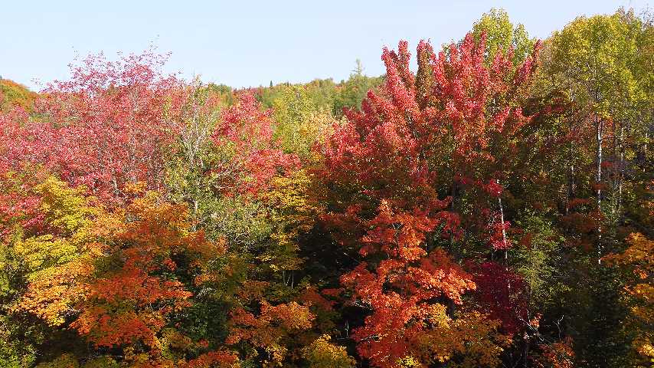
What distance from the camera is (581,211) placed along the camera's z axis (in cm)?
2986

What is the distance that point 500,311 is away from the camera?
21.2m

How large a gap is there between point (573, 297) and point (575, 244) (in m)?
7.16

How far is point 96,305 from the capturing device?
708 inches

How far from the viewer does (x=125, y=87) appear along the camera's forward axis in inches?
1125

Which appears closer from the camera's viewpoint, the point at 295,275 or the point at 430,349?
the point at 430,349

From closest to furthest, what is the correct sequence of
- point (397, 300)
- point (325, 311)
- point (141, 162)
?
1. point (397, 300)
2. point (325, 311)
3. point (141, 162)

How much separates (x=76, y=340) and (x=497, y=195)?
24.0m

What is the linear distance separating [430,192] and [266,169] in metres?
14.2

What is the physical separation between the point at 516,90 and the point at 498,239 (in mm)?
8723

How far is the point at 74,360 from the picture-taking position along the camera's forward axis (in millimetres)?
19266

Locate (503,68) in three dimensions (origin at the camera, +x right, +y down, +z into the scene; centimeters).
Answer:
(1028, -671, 2289)

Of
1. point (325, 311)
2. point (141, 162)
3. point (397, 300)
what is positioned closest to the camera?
point (397, 300)

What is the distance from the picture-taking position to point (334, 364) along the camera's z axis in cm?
1842

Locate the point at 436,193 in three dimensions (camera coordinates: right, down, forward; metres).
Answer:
(5.44, 0.48, 19.59)

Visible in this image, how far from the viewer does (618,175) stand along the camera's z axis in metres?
24.9

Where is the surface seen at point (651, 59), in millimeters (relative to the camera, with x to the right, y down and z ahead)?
(19151, -7348, 23203)

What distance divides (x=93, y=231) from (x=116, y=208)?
3.83 metres

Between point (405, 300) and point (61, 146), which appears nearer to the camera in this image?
point (405, 300)

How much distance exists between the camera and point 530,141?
899 inches

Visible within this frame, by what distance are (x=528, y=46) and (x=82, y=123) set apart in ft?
107

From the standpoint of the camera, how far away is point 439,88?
21.6 m
